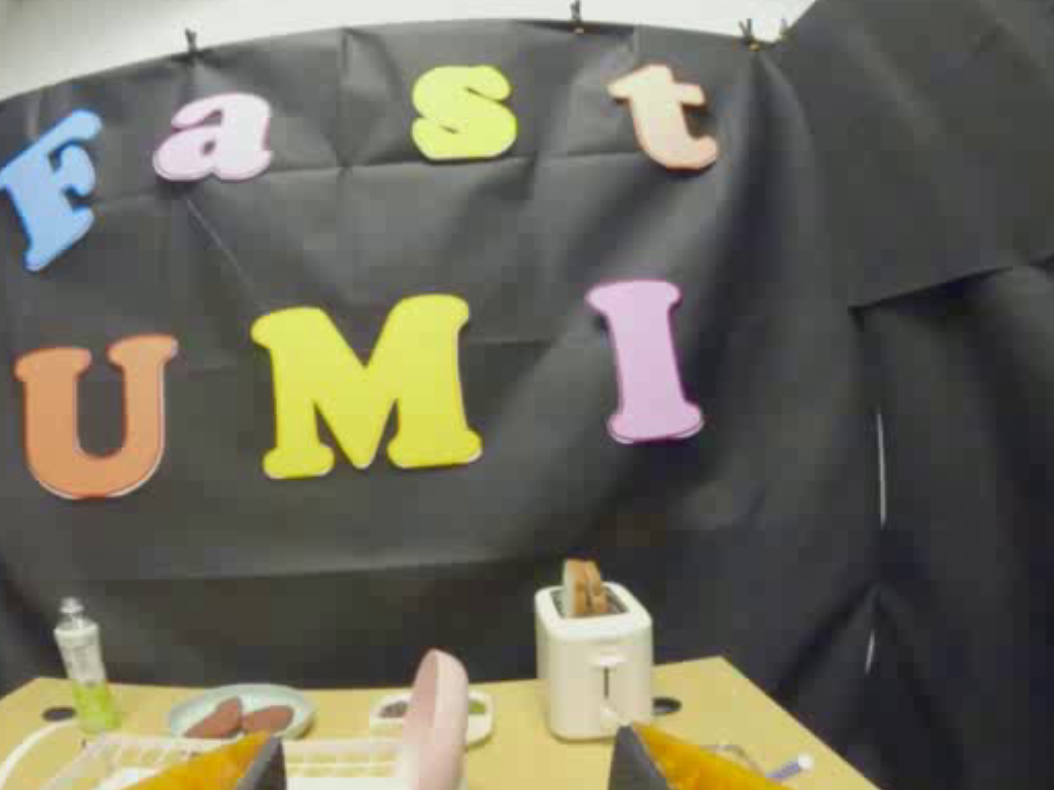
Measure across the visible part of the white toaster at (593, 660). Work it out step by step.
Physical size ≈ 12.4 cm
Edges: (536, 664), (650, 658)
Apparent size = √((650 − 536)² + (664 − 658)²) = 114 px
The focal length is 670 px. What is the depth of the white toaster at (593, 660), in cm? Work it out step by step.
Distance from the camera = focal length × physical size ÷ apparent size = 670 × 12.4 ÷ 114 = 72.9 cm
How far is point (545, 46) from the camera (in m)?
0.98
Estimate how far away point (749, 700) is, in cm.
70.7
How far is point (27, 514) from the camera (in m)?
0.95
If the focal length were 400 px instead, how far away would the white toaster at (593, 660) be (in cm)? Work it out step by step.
Distance from the camera = focal length × physical size ÷ apparent size = 400 × 12.4 ÷ 114 = 43.5 cm
